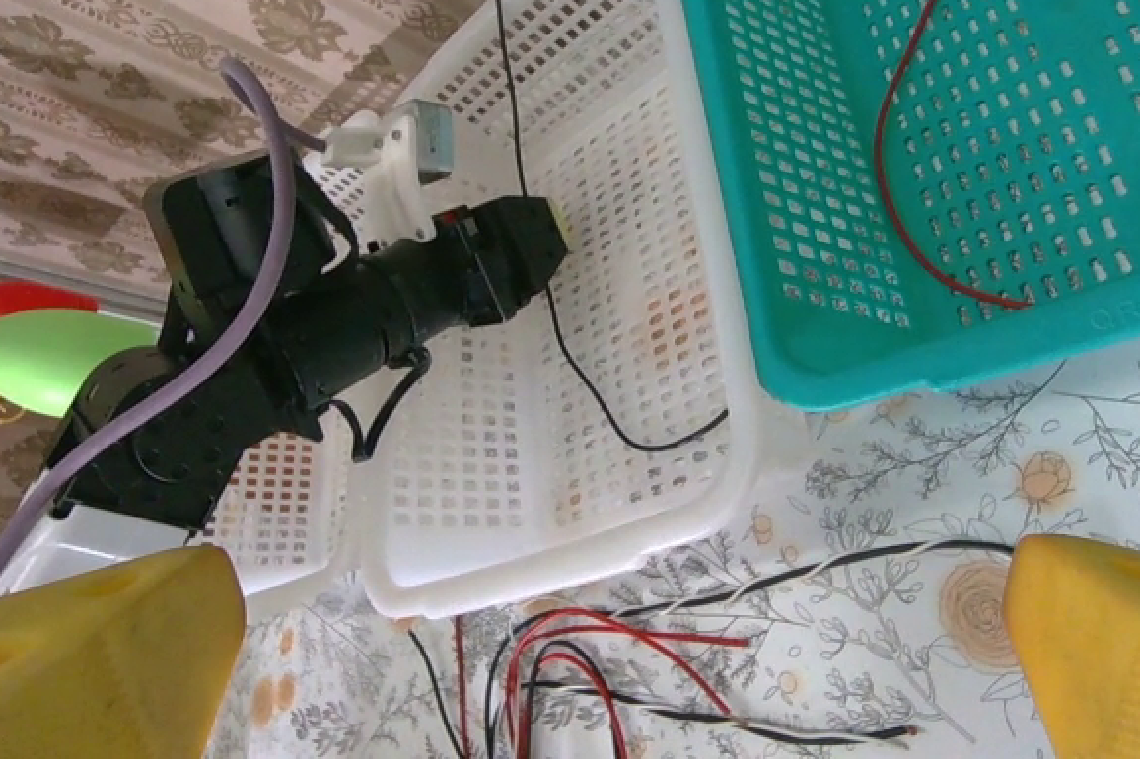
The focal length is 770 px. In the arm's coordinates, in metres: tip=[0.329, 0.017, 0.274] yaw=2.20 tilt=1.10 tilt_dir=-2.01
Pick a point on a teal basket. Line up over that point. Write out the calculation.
Teal basket: pixel (1064, 129)
Where the gripper would land: (1136, 620)
Error right in the picture ≈ 0.028 m (measured parallel to the ground, though from here the point appears left of the landing spot)
Error up in the picture ≈ 0.191 m
Picture right, in the arm's axes = (cos(yaw), sin(yaw)) = (cos(2.20), sin(2.20)) = (-0.589, 0.808)
Picture up, in the arm's axes = (-sin(yaw), cos(yaw)) = (-0.808, -0.589)
Move = error right × picture right + error up × picture up = 0.028 × (-0.589, 0.808) + 0.191 × (-0.808, -0.589) = (-0.171, -0.090) m
Goal = tip + move = (0.329, 0.017) + (-0.171, -0.090) = (0.158, -0.073) m
Length of the move = √((-0.171)² + (-0.090)²) = 0.193 m
Lined up before the move (within 0.02 m)? 0.193 ≥ 0.02, so no
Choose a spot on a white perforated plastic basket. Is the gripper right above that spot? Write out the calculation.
White perforated plastic basket: pixel (501, 491)
Where the gripper would land: (1136, 620)
Error right in the picture ≈ -0.311 m
Error up in the picture ≈ 0.087 m
Picture right, in the arm's axes = (cos(yaw), sin(yaw)) = (cos(2.20), sin(2.20)) = (-0.589, 0.808)
Picture up, in the arm's axes = (-sin(yaw), cos(yaw)) = (-0.808, -0.589)
Move = error right × picture right + error up × picture up = -0.311 × (-0.589, 0.808) + 0.087 × (-0.808, -0.589) = (0.113, -0.303) m
Goal = tip + move = (0.329, 0.017) + (0.113, -0.303) = (0.442, -0.286) m
Length of the move = √(0.113² + (-0.303)²) = 0.323 m
Lined up (within 0.02 m)? 0.323 ≥ 0.02, so no
